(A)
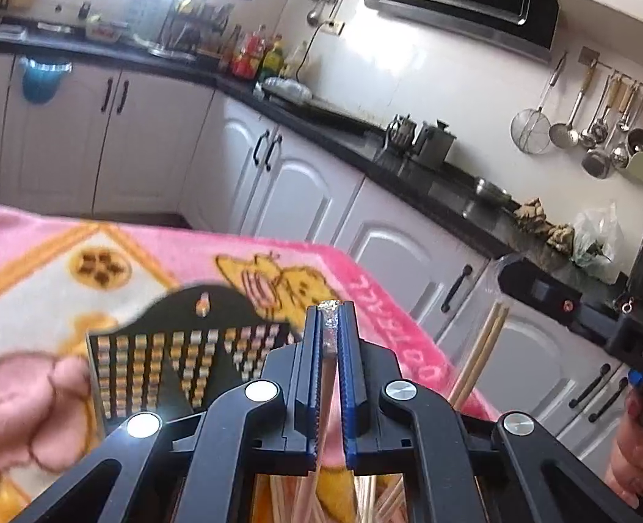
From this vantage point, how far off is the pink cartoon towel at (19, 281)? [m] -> The estimated depth of the pink cartoon towel at (19, 281) from the camera is 0.348 m.
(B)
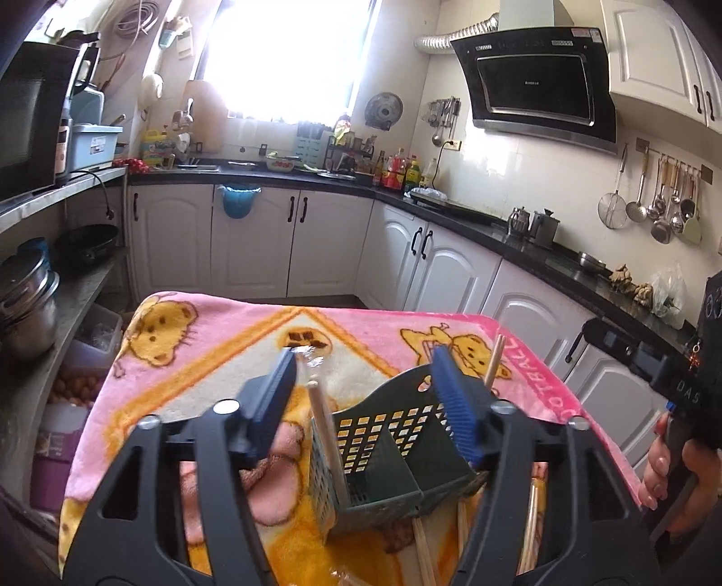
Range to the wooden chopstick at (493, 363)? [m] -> From the lens, the wooden chopstick at (493, 363) is about 0.234 m away.
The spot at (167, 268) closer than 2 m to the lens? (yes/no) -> yes
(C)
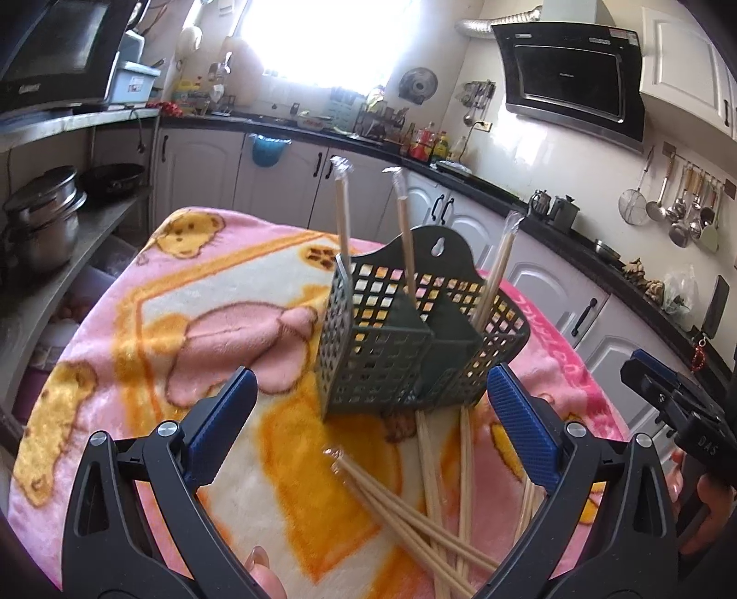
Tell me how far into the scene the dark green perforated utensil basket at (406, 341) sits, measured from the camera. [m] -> By my estimate, the dark green perforated utensil basket at (406, 341) is 0.196 m from the camera.
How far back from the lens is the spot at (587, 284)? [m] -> The picture puts the spot at (587, 284) at a depth of 0.626 m.
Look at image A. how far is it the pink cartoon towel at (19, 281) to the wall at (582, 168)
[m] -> The estimated distance from the wall at (582, 168) to the pink cartoon towel at (19, 281) is 1.449 m.
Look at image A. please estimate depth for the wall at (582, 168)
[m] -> Along the camera's viewing axis, the wall at (582, 168) is 1.018 m out.
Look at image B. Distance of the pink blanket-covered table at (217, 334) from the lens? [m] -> The camera sees the pink blanket-covered table at (217, 334) at a depth of 0.405 m.
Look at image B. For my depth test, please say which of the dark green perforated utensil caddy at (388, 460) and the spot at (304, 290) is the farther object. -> Seen from the camera, of the dark green perforated utensil caddy at (388, 460) and the spot at (304, 290) the further one is the spot at (304, 290).
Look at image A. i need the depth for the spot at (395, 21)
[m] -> The picture puts the spot at (395, 21) at a depth of 1.412 m.
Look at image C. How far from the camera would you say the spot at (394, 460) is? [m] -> The scene depth at the spot at (394, 460) is 0.209 m.
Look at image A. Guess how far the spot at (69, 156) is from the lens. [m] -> The z-distance from the camera to the spot at (69, 156) is 1.103 m.
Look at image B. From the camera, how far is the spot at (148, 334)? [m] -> From the lens, the spot at (148, 334) is about 0.351 m away.
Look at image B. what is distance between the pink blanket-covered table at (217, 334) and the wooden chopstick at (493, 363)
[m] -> The actual distance between the pink blanket-covered table at (217, 334) and the wooden chopstick at (493, 363) is close to 0.396 m.
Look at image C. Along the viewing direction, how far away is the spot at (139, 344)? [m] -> The spot at (139, 344) has a depth from the camera of 0.201 m.
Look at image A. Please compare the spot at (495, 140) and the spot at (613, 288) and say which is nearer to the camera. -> Of the spot at (495, 140) and the spot at (613, 288), the shallower in depth is the spot at (613, 288).
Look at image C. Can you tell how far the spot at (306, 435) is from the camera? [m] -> The distance from the camera to the spot at (306, 435) is 0.208 m.
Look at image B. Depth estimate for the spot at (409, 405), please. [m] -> The spot at (409, 405) appears at a camera distance of 0.207 m.
